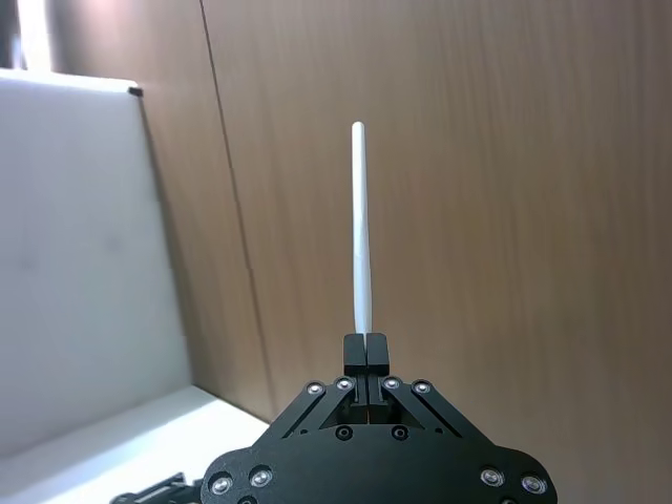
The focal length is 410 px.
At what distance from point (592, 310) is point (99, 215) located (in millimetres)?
823

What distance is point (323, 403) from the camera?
141 mm

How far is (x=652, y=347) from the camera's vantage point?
0.858ft

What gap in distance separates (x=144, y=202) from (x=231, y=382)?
41.2cm

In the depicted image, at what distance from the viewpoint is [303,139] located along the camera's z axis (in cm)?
49.8

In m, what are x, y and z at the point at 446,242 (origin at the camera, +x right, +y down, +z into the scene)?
(0.097, -0.009, 0.369)

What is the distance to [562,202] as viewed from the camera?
0.288 m

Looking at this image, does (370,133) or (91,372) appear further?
(91,372)

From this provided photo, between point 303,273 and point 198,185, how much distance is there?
313 millimetres

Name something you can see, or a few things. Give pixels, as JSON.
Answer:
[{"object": "single white straw", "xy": [362, 230]}]

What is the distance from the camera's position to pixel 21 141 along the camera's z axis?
2.328 ft

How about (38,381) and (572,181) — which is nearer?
(572,181)

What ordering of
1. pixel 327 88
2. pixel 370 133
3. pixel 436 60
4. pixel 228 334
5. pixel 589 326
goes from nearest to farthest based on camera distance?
1. pixel 589 326
2. pixel 436 60
3. pixel 370 133
4. pixel 327 88
5. pixel 228 334

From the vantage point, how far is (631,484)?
0.286 metres

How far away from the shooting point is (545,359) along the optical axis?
318 millimetres

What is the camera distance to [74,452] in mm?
670

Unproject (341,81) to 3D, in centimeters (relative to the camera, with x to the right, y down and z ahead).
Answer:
(0.4, -18.0, 43.4)

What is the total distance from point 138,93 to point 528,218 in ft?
2.772
